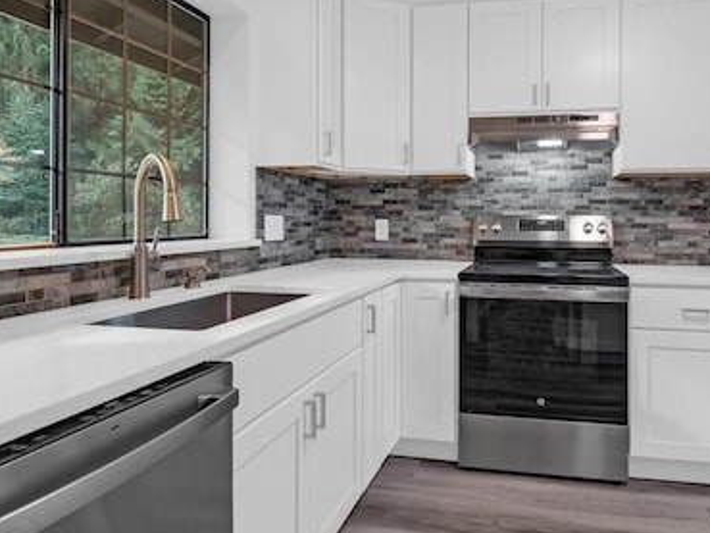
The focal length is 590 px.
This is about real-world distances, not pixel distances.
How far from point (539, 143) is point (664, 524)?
1.79m

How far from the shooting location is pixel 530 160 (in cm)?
308

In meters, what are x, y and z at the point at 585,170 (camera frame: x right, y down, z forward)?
(1.24, -0.51, 2.99)

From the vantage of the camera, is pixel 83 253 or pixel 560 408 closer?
pixel 83 253

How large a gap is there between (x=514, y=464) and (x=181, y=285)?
1.57 meters

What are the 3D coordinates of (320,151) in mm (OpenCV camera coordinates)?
(-141, -516, 2658)

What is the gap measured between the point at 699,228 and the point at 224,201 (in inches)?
92.3

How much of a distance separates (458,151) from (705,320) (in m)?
1.38

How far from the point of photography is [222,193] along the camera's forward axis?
107 inches

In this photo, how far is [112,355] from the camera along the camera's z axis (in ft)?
3.94

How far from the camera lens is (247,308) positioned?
2.23 metres

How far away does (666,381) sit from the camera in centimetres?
237

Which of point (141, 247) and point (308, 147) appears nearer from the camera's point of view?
point (141, 247)

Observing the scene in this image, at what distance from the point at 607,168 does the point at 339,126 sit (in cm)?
141

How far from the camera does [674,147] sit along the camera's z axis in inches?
101

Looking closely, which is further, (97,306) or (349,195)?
(349,195)

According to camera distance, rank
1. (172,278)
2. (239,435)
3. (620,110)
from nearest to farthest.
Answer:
(239,435) < (172,278) < (620,110)

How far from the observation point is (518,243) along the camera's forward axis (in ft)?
9.94

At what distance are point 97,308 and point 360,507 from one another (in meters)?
1.25

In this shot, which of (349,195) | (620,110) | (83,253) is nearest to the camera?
(83,253)

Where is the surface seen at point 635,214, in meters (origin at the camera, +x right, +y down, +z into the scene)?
(1.48, -0.27, 2.92)

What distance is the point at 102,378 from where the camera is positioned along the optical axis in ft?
3.38

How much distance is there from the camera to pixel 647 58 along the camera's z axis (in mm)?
2567
